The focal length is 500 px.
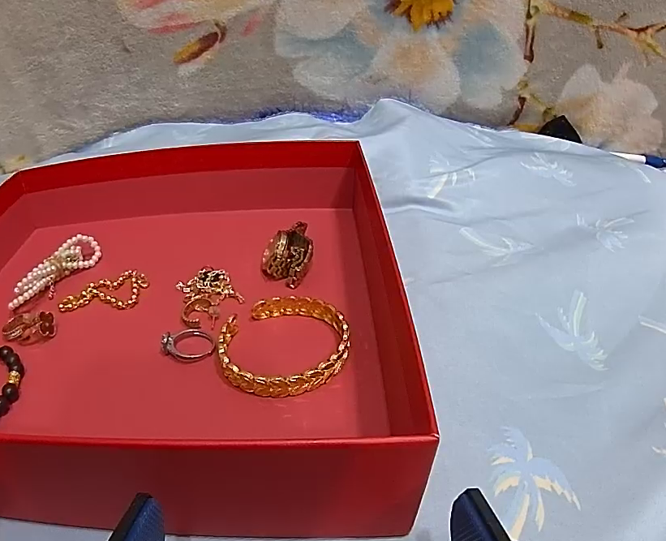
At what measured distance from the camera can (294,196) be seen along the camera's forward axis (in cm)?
33.1

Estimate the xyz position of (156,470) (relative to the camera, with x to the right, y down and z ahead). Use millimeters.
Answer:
(-46, 51, 117)

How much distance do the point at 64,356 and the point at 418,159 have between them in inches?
10.68

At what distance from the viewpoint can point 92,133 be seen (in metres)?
0.463

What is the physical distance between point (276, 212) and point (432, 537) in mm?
240

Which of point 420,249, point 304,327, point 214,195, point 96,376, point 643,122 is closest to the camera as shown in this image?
point 96,376

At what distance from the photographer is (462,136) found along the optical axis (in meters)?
0.410

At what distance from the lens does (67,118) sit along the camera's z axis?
448 mm

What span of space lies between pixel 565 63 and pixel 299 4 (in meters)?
0.246

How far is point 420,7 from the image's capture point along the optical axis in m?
0.391

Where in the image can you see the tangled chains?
(212, 292)

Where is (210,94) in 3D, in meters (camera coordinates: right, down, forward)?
(-0.112, -0.171, 0.450)

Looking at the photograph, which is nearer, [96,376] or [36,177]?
[96,376]

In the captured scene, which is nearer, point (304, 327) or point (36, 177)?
point (304, 327)

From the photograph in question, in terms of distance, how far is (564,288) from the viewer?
0.865 ft

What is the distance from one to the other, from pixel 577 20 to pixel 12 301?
49.2cm

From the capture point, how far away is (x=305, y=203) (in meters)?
0.334

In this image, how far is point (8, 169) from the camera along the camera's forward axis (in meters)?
0.469
